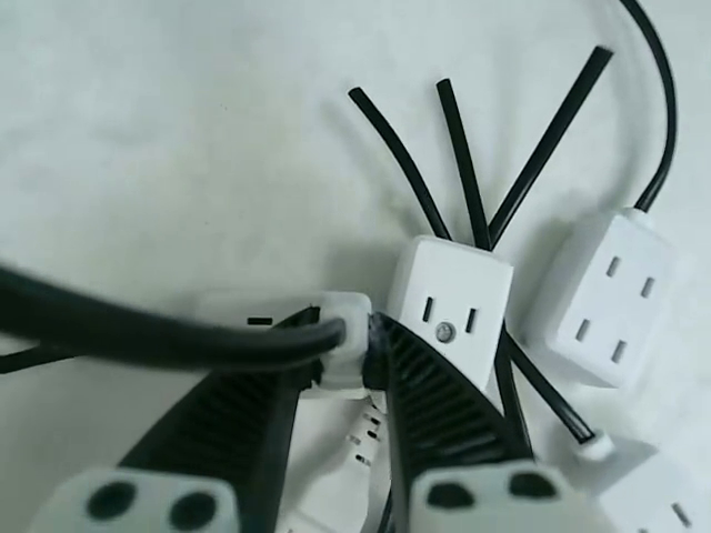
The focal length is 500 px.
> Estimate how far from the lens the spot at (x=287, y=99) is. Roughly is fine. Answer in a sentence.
The camera is 16 cm from the spot at (x=287, y=99).
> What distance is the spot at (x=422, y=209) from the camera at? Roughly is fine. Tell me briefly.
15 cm from the camera.
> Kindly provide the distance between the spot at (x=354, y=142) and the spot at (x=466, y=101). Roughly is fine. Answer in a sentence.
It's about 4 cm.
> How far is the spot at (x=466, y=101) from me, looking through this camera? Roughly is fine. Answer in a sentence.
It's about 17 cm away.
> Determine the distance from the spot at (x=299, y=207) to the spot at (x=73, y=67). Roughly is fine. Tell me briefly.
Around 8 cm, point to point.
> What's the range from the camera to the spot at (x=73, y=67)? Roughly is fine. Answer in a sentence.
It's 15 cm away.
